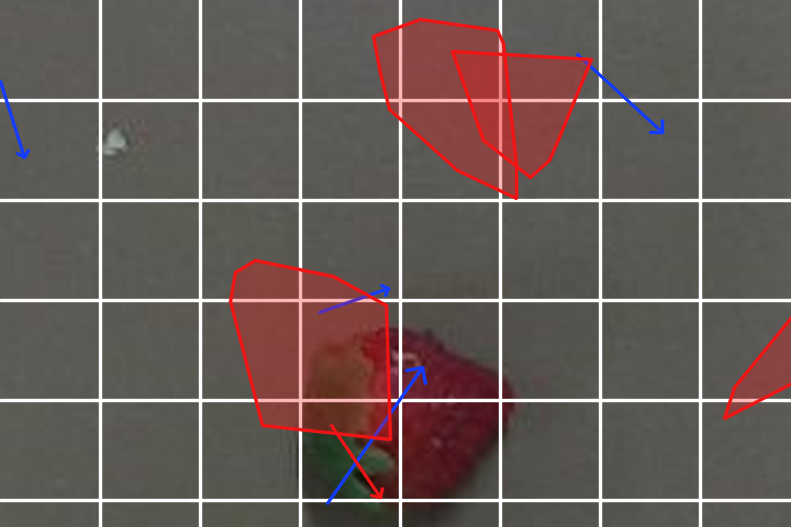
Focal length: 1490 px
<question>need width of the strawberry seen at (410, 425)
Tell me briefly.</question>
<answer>Around 3.3 centimetres, I'd say.</answer>
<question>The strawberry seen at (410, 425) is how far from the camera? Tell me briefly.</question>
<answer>Approximately 24.9 centimetres.</answer>
